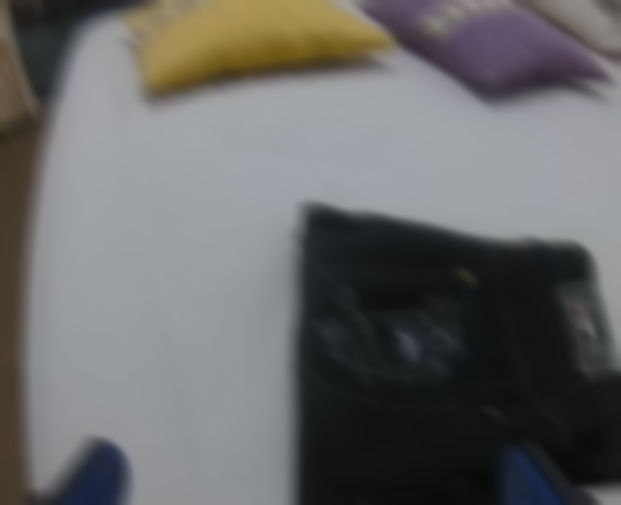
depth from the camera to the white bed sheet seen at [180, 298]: 0.40 m
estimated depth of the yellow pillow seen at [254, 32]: 0.74 m
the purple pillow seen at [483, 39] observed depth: 0.76 m
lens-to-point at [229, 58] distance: 0.73 m
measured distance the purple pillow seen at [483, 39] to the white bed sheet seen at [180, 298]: 0.72 m
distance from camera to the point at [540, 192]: 0.55 m
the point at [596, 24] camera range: 1.09 m
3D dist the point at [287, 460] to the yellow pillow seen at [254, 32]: 0.70 m
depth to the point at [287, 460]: 0.29 m
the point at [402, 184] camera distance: 0.54 m
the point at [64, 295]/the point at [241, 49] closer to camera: the point at [64, 295]
